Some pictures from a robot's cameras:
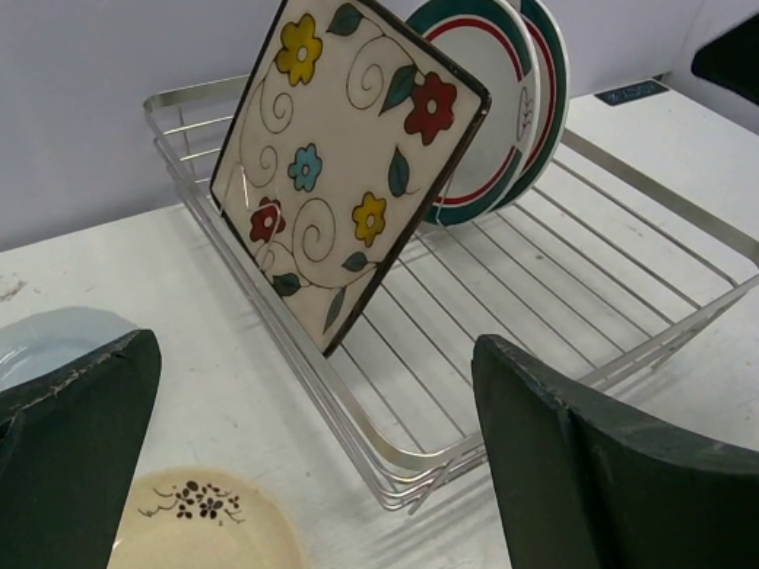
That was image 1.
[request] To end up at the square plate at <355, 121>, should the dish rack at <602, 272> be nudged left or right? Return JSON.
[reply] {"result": "left"}
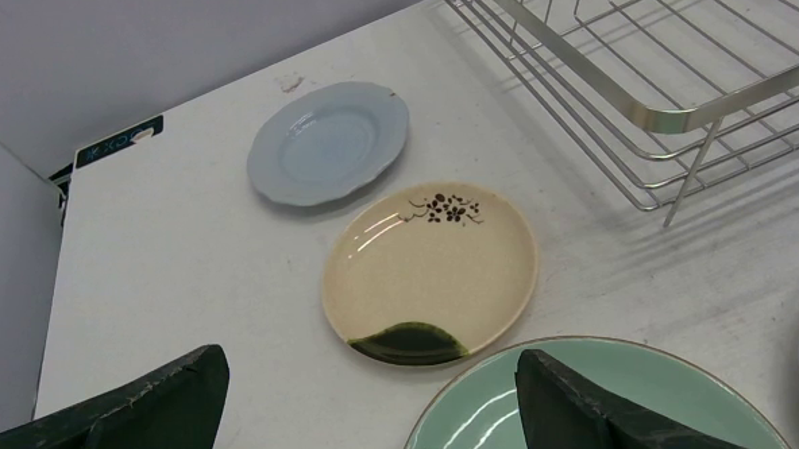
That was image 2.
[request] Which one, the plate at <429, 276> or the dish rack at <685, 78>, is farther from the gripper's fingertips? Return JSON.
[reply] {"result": "dish rack"}
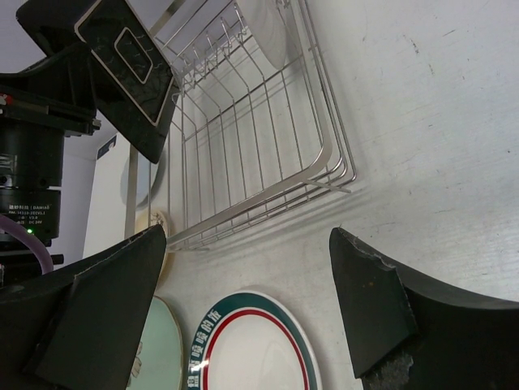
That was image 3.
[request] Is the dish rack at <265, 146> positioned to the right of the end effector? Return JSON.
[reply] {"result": true}
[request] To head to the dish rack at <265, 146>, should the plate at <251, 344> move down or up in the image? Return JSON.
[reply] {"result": "up"}
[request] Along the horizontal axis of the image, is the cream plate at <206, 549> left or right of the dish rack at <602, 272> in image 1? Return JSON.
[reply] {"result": "left"}
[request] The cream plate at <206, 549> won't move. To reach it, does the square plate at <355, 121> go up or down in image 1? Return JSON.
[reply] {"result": "down"}
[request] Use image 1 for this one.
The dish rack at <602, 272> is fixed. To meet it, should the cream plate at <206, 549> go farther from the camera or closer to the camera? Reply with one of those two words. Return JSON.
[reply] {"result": "farther"}
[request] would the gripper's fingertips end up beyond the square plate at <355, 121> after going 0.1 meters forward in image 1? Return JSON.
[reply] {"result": false}
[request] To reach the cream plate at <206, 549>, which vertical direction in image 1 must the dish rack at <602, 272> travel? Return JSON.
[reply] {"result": "down"}
